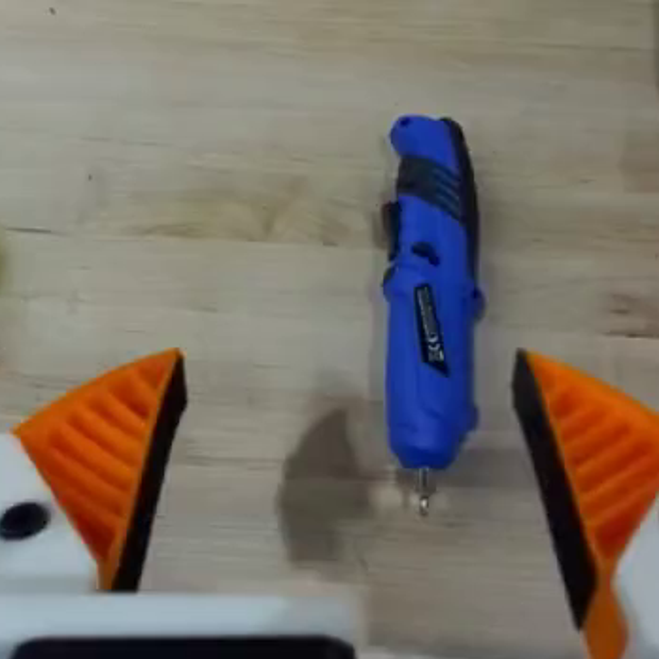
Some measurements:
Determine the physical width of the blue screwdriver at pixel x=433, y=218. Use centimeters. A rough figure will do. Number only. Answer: 5
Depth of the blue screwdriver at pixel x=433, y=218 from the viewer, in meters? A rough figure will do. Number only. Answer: 0.39
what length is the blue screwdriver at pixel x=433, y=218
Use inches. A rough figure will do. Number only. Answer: 8
